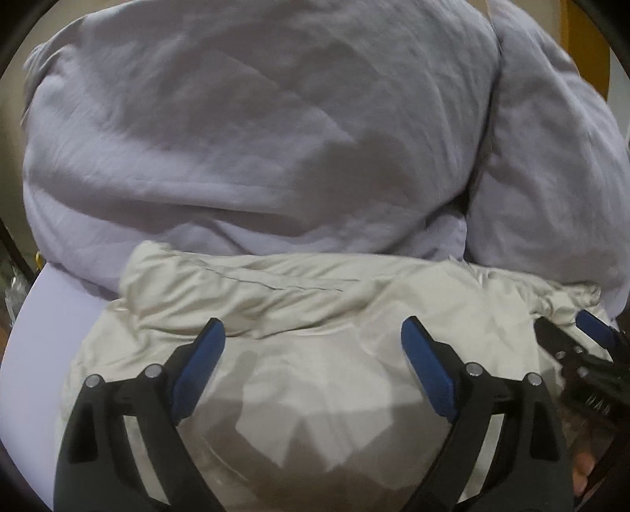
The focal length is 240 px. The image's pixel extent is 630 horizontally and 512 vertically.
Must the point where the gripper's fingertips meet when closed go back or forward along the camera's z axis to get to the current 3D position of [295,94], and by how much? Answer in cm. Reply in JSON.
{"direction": "back", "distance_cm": 2.3}

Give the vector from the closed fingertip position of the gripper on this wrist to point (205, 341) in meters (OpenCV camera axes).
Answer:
(-0.045, 0.000, -0.040)

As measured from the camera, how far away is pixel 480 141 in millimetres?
163

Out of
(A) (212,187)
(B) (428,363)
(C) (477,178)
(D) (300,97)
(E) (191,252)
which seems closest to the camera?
(B) (428,363)

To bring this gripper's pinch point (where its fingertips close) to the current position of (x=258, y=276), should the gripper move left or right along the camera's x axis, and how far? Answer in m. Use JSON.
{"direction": "left", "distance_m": 0.039}

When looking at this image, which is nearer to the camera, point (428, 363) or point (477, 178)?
point (428, 363)

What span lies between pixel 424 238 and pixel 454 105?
12.0 centimetres

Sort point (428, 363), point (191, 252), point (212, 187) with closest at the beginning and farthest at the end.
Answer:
point (428, 363), point (212, 187), point (191, 252)

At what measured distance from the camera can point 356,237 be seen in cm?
17.5

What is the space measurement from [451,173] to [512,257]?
0.387 feet

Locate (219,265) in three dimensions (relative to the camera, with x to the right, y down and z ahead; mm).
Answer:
(-69, 5, 168)

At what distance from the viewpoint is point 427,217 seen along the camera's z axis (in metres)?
0.185

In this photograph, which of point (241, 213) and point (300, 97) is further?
point (241, 213)

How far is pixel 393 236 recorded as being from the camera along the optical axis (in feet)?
0.575

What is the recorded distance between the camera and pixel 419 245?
0.668 ft

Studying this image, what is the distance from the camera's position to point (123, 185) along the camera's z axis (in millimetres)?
128

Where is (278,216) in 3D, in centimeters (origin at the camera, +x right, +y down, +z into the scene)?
(-2.3, -2.7, 15.5)

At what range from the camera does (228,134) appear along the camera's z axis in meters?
0.121

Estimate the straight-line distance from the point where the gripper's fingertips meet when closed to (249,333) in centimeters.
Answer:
5.7

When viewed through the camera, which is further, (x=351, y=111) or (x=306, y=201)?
(x=306, y=201)

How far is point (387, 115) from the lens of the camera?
0.115m

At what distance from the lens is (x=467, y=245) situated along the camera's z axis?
0.218 metres

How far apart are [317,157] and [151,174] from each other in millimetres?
112

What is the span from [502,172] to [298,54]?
20.0 cm

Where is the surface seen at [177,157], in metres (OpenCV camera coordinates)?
(-0.087, -0.064, 0.128)

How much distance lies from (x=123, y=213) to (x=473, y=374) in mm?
229

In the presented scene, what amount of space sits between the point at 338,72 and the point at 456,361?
143mm
